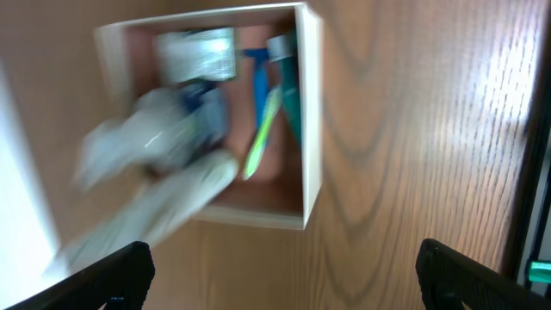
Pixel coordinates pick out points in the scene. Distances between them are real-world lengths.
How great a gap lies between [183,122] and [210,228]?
20.8 centimetres

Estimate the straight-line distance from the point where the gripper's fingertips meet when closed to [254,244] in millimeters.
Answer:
323

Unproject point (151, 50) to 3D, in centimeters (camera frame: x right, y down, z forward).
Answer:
(-14.3, -11.9, 31.4)

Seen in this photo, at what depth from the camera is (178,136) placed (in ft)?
0.849

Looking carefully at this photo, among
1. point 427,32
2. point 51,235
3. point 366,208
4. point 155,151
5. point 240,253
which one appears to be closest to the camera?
point 155,151

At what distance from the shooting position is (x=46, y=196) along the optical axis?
0.506 metres

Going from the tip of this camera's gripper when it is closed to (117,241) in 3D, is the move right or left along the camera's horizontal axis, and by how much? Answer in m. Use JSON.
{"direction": "left", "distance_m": 0.112}

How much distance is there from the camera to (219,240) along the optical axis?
41.9 cm

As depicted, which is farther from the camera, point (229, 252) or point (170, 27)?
point (229, 252)

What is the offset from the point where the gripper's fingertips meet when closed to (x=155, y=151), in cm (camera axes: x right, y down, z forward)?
(-10.6, -3.8, 14.8)

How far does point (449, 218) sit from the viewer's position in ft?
1.024

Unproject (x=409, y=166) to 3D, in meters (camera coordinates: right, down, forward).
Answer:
(0.145, 0.012, 0.307)

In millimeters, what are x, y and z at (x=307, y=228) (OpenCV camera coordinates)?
(40, 96, 368)

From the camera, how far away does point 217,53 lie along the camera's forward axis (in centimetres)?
29.8

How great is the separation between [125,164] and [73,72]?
0.280 metres

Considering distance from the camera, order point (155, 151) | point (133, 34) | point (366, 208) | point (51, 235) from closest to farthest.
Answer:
point (155, 151) → point (133, 34) → point (366, 208) → point (51, 235)

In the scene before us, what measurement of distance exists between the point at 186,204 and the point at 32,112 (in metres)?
0.399

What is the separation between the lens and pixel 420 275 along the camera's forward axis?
3.69 inches

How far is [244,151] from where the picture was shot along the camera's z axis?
0.358 meters

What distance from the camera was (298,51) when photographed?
286 mm

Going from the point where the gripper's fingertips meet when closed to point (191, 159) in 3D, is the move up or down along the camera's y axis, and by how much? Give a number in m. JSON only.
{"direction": "up", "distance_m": 0.029}

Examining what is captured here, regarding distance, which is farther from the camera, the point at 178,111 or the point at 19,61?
the point at 19,61

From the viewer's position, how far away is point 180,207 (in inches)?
9.24

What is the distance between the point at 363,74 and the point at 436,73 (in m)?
0.069

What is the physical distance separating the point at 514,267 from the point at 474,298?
1.054ft

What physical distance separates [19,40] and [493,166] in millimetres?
645

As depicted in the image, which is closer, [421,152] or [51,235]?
[421,152]
